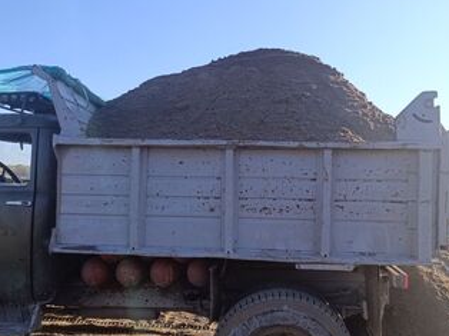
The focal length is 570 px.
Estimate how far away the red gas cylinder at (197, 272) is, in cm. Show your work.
Edges: (198, 259), (198, 287)
Real size ~ 22.4 cm
Apparent size = 287 - 259 = 28 px
Depth = focal length * real size / apparent size = 570 * 22.4 / 28 = 456.0 cm
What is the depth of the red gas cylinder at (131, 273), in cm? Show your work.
Edges: (129, 258), (129, 288)
Real size ~ 24.4 cm
Apparent size = 288 - 258 = 30 px
Depth = focal length * real size / apparent size = 570 * 24.4 / 30 = 463.6 cm
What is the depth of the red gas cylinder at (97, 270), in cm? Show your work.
Edges: (95, 257), (95, 288)
Real size ~ 25.3 cm
Apparent size = 288 - 257 = 31 px
Depth = focal length * real size / apparent size = 570 * 25.3 / 31 = 465.2 cm
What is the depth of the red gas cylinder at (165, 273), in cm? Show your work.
Edges: (163, 259), (163, 288)
Real size ~ 23.1 cm
Apparent size = 288 - 259 = 29 px
Depth = focal length * real size / apparent size = 570 * 23.1 / 29 = 454.0 cm
